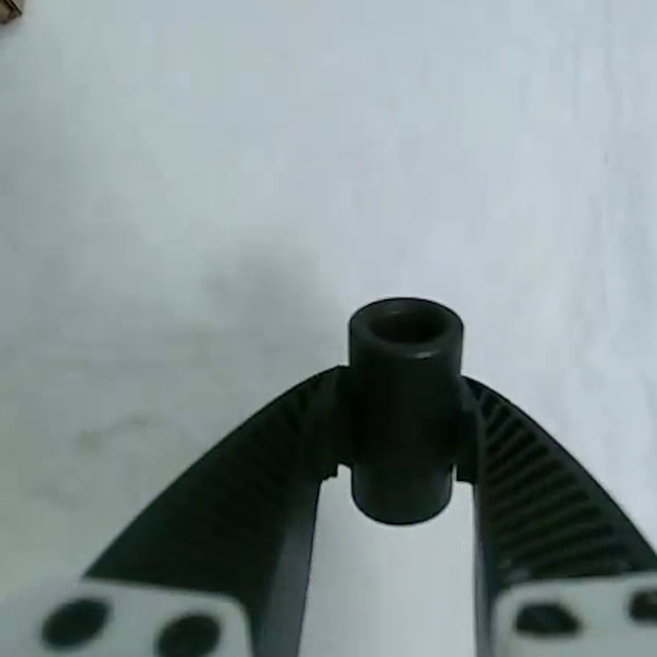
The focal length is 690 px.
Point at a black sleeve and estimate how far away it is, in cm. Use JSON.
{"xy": [403, 401], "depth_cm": 11.8}
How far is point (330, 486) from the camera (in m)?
0.167
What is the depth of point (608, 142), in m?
0.187
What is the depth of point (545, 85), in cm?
19.0
